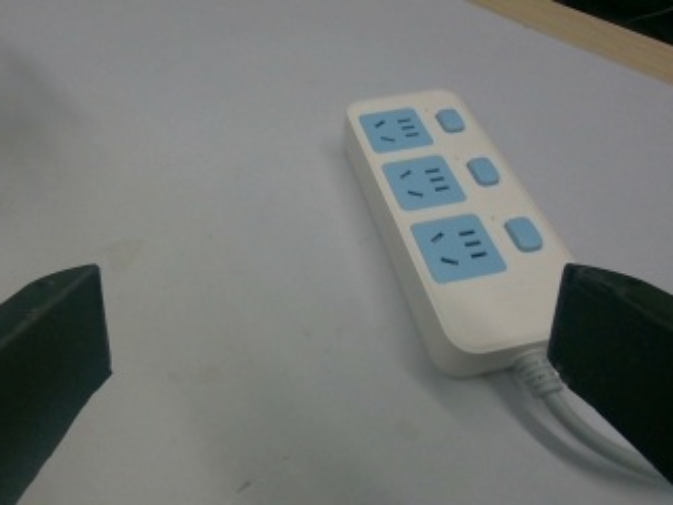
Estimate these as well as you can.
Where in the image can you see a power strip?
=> (442,211)
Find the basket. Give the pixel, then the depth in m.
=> I can't tell, because I don't see any basket.
